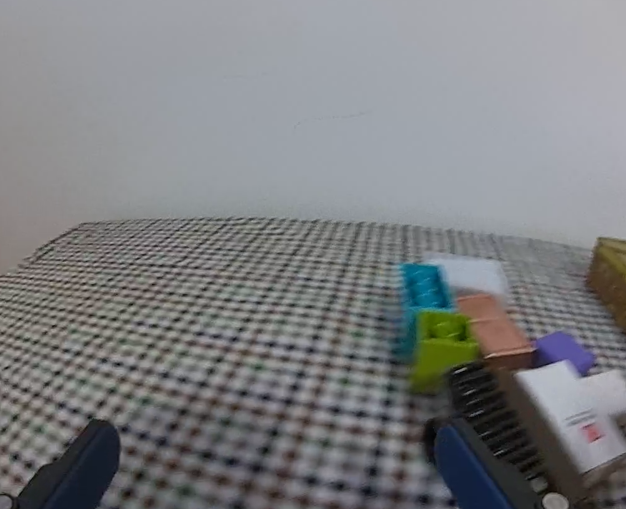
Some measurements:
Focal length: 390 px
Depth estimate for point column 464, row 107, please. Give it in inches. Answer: About 15.0 in.
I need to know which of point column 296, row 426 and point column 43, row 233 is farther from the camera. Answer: My answer is point column 43, row 233.
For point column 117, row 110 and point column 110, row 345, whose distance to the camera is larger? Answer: Point column 117, row 110 is the farther one.
